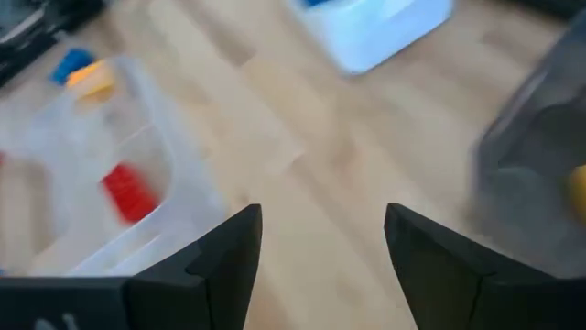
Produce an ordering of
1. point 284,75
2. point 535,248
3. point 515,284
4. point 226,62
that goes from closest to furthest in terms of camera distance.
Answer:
point 515,284
point 535,248
point 284,75
point 226,62

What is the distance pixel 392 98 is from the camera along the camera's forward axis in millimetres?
265

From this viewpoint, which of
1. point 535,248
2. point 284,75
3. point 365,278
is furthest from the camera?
point 284,75

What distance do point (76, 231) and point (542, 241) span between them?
16.72 inches

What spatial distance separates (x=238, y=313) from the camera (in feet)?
0.254

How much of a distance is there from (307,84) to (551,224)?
22.7 centimetres

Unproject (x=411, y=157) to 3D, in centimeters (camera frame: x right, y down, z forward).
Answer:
(9.1, -0.6, 23.7)

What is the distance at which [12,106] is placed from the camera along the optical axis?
51.2 cm

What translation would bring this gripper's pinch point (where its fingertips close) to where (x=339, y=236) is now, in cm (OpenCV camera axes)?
(2.2, 3.7, 12.1)

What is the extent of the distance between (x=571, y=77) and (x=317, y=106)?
7.75 inches

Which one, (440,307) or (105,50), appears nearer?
(440,307)

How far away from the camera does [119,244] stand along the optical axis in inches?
11.92

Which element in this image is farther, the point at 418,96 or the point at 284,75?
the point at 284,75

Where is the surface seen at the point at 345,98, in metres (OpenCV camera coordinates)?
(0.046, -0.063, 0.282)

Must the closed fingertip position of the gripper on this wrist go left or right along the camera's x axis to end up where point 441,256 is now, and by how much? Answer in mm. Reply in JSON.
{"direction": "right", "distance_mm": 24}

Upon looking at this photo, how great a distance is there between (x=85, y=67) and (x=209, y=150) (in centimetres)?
30.8

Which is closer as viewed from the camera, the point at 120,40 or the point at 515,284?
the point at 515,284

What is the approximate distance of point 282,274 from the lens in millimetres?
233

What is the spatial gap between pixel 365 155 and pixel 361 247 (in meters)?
0.076

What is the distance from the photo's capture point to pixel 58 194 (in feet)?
1.219

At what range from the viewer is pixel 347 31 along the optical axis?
0.241 metres

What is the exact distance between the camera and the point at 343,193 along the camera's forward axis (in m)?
0.244

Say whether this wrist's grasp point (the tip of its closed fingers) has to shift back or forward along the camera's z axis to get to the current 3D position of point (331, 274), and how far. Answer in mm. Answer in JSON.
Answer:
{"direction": "forward", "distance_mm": 111}

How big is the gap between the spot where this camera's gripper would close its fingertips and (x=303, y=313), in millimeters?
140

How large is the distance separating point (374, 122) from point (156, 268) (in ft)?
0.756

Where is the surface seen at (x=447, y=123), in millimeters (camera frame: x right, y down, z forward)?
(121, -33, 238)

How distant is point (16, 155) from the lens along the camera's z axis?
442 millimetres
